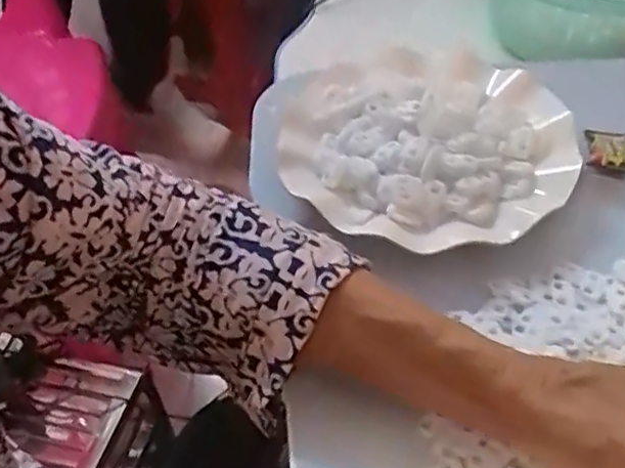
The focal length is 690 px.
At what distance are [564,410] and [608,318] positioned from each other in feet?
0.42

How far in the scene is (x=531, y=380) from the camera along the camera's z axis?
0.886 feet

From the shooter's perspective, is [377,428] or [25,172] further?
[377,428]

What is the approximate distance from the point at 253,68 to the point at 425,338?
1.43m

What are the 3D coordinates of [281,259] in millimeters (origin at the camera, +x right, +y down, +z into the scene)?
(-15, 12, 332)

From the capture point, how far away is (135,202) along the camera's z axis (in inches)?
13.52

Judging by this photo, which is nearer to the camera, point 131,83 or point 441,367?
point 441,367

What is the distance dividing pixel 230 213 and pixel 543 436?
0.18m

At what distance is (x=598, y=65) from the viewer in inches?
20.69

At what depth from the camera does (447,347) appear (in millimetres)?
292

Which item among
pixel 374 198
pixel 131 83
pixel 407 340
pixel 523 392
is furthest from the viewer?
pixel 131 83

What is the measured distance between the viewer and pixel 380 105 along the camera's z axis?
17.74 inches

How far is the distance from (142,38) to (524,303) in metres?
1.18

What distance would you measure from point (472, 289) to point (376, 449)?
10.9 cm

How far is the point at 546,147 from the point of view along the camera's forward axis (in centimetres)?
43.5

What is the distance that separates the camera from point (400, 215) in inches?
15.72

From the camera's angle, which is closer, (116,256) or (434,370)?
(434,370)

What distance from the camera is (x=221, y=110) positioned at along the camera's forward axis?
174.0cm

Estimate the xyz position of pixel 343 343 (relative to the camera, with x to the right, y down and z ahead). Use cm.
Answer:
(1.4, 5.0, 31.6)

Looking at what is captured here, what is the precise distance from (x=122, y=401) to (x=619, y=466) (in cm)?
83.0

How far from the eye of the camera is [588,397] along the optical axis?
0.25 meters

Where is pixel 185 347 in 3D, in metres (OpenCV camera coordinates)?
(-0.071, 0.063, 0.382)

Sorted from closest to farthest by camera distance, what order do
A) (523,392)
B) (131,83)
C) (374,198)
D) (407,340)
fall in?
(523,392) < (407,340) < (374,198) < (131,83)
